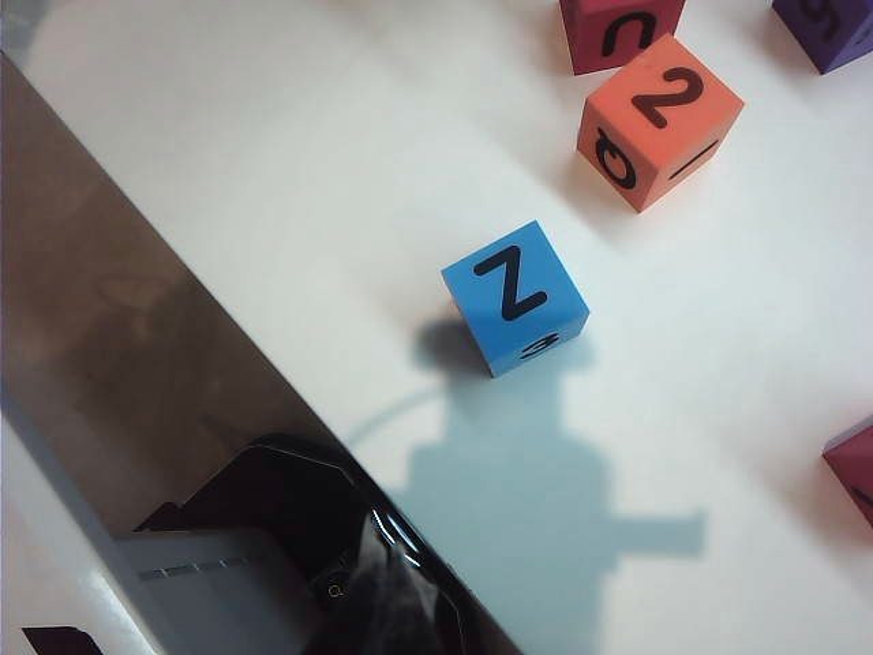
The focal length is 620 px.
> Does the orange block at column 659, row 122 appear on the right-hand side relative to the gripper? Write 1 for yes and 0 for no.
1
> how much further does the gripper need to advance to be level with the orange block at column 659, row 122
Looks like 231 millimetres.
